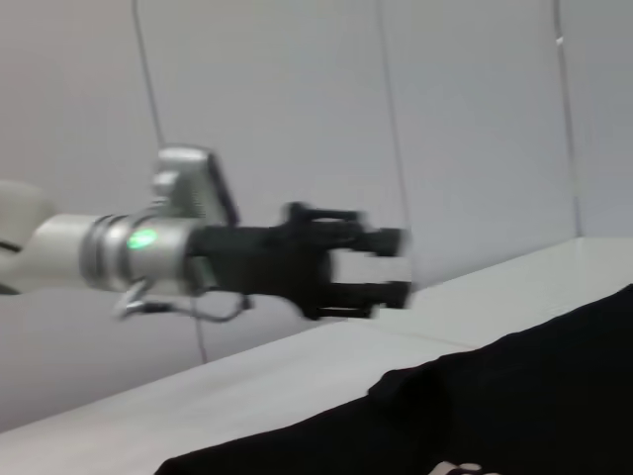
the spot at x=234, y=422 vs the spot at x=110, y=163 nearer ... The spot at x=234, y=422.
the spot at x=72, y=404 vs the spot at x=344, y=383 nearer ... The spot at x=344, y=383.
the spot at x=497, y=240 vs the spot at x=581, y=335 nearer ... The spot at x=581, y=335.
